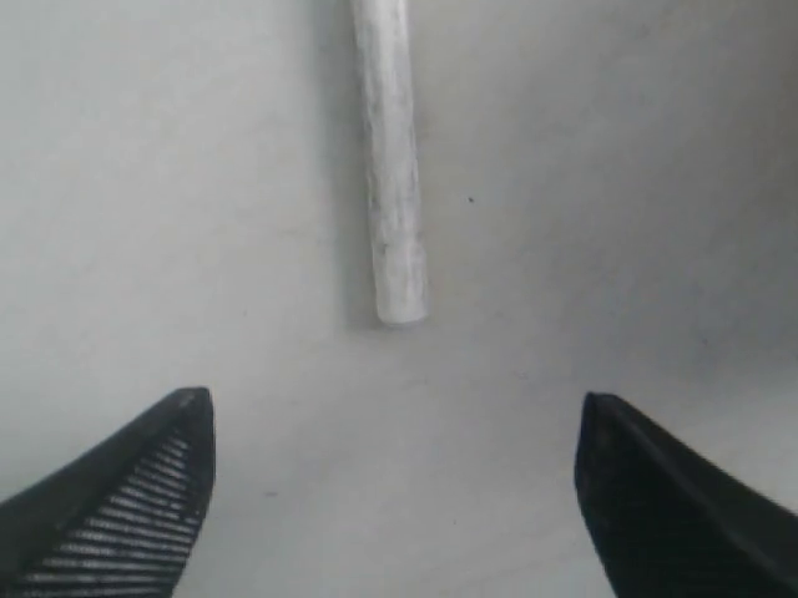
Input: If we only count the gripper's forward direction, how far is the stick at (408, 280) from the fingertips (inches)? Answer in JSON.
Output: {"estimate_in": 2.0}
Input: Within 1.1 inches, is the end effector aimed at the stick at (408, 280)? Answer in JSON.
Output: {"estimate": true}
